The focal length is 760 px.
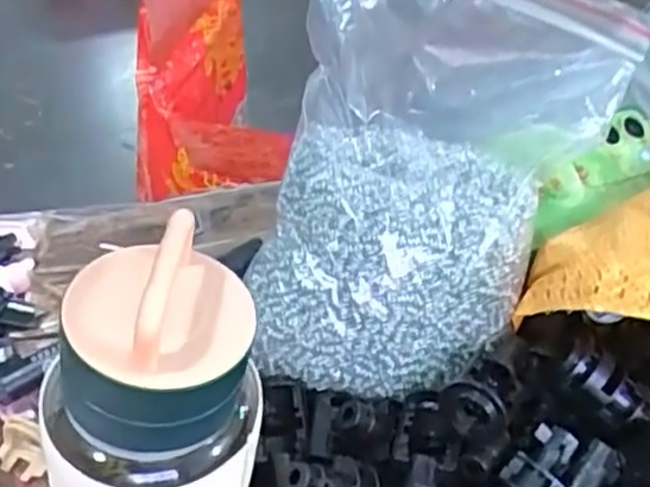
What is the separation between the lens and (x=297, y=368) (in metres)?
0.321

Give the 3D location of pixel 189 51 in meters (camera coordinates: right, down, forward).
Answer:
(-0.118, -0.167, 0.651)

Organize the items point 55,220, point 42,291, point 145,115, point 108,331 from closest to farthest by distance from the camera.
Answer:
1. point 108,331
2. point 42,291
3. point 55,220
4. point 145,115

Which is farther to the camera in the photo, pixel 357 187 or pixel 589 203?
pixel 589 203

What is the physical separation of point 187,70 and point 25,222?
12.12 inches

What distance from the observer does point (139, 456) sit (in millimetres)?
241

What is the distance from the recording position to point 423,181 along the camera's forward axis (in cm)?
32.2

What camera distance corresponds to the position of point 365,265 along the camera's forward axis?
303 millimetres

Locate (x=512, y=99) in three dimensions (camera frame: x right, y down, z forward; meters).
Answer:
(0.087, -0.067, 0.353)

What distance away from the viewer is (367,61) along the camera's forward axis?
0.332 metres

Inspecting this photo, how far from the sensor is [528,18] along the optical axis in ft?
1.085

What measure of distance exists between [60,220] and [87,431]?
6.79 inches

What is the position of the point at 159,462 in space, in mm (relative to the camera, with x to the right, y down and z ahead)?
(-54, 71, 246)

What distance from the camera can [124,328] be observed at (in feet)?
0.761

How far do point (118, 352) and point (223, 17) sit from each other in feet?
1.741

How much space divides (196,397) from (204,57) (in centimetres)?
51.1

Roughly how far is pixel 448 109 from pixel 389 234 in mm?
77

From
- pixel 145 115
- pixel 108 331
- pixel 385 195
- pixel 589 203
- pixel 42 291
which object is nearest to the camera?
pixel 108 331

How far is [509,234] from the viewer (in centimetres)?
31.6

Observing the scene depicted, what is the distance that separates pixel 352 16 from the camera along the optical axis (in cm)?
31.0

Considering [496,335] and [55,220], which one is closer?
[496,335]

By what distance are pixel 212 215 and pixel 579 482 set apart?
0.213m

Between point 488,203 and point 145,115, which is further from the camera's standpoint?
point 145,115
